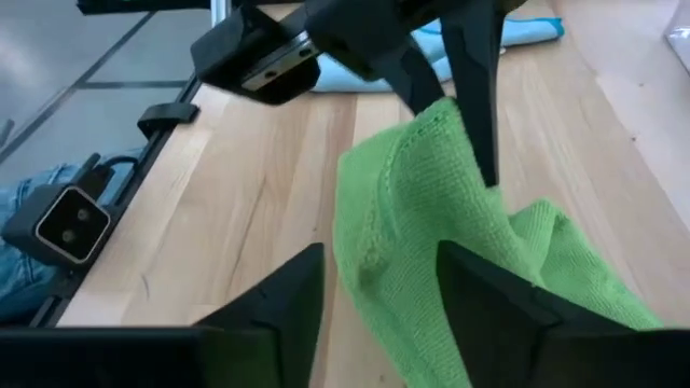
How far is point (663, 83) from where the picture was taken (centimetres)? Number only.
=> 32.9
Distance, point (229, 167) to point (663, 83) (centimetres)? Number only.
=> 41.5
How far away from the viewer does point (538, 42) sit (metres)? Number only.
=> 0.394
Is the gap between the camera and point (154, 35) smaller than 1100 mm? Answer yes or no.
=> No.
